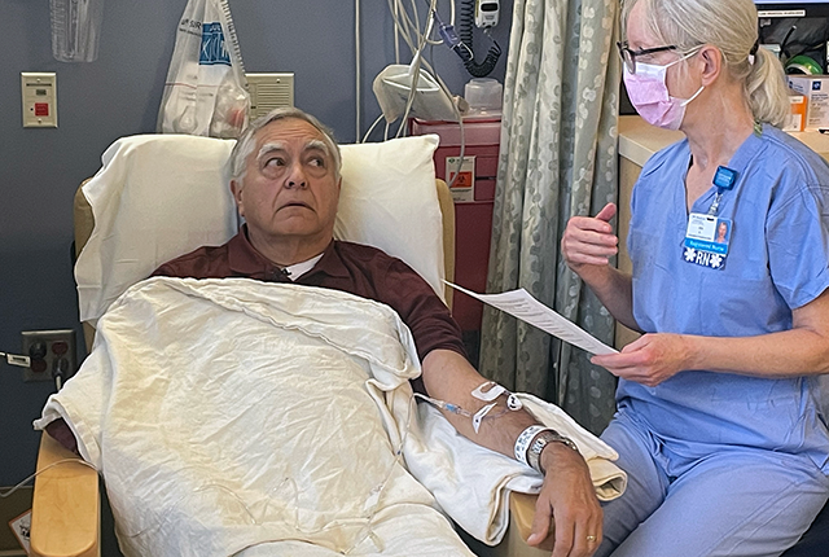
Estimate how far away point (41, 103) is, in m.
2.561
